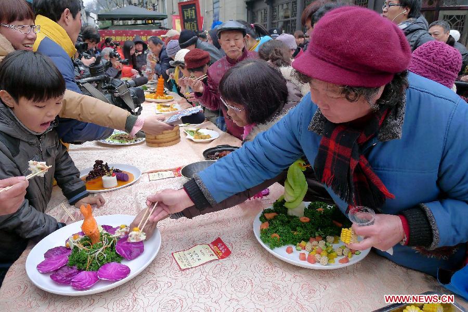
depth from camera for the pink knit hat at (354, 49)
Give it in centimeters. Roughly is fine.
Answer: 74 centimeters, roughly.
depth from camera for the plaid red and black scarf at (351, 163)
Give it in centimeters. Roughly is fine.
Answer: 88 centimeters, roughly.
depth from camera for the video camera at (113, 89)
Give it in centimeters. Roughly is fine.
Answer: 190 centimeters, roughly.
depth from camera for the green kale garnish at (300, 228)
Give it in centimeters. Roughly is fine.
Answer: 109 centimeters, roughly.
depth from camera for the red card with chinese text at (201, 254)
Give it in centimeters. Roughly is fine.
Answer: 106 centimeters, roughly.
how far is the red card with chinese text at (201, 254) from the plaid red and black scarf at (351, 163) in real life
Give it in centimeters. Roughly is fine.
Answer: About 49 centimeters, straight-line.
